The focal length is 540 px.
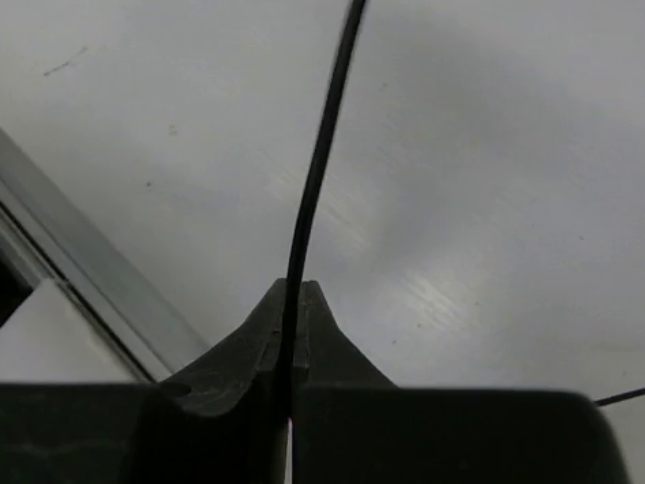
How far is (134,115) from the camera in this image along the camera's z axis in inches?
14.57

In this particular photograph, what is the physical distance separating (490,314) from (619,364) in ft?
0.204

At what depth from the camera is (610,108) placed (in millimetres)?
284

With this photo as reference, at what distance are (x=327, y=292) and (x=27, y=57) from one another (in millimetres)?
316

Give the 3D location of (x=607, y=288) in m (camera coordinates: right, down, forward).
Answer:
(0.139, 0.023, 0.262)

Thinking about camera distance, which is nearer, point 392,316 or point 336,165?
point 392,316

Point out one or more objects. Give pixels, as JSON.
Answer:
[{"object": "cable", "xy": [333, 107]}]

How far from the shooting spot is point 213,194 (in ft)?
1.103

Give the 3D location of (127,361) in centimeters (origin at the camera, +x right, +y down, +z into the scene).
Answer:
(-11.7, 7.2, 32.1)

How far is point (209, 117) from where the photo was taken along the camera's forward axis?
1.155 feet

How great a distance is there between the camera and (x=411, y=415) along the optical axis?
33 millimetres

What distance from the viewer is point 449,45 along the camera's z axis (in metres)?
0.320

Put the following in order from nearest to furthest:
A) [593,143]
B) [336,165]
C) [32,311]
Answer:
[593,143] < [336,165] < [32,311]

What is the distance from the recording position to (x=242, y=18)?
14.46 inches

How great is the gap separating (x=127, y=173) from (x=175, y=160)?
36 millimetres

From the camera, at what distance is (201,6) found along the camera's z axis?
1.247ft

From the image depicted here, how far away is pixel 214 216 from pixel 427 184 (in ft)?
0.428
